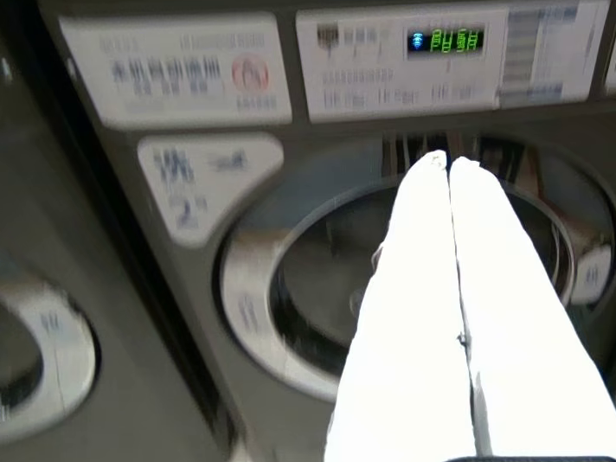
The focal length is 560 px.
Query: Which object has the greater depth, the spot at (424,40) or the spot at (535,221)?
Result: spot at (535,221)
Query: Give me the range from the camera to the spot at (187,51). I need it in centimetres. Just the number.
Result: 51.8
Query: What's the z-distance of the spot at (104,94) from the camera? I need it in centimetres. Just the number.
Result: 56.2
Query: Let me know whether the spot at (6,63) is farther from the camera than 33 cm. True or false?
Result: True.
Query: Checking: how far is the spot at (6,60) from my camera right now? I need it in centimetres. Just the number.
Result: 57.7
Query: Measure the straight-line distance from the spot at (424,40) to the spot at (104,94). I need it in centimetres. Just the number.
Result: 30.2
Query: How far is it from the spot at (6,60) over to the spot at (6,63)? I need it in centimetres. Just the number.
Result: 0.3
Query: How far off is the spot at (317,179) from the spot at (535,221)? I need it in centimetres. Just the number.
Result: 27.2
